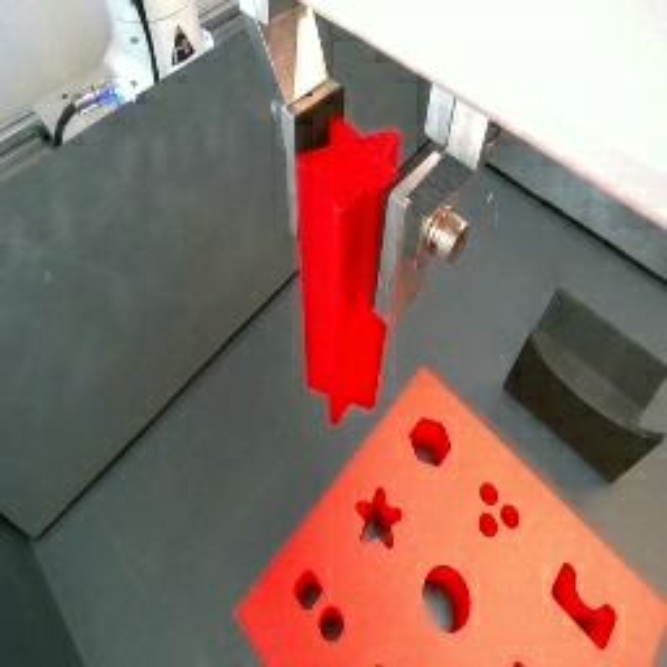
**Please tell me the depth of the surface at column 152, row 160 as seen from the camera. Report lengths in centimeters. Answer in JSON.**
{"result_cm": 40.3}

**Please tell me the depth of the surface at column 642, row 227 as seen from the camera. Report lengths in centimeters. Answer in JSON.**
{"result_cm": 48.4}

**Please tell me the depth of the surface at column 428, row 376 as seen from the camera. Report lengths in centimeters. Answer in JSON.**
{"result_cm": 38.8}

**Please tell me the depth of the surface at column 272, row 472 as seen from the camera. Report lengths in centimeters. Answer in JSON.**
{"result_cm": 39.9}

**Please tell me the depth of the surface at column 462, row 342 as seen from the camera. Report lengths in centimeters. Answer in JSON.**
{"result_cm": 46.5}

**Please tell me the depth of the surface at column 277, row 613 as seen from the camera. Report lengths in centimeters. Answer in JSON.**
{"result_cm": 30.0}

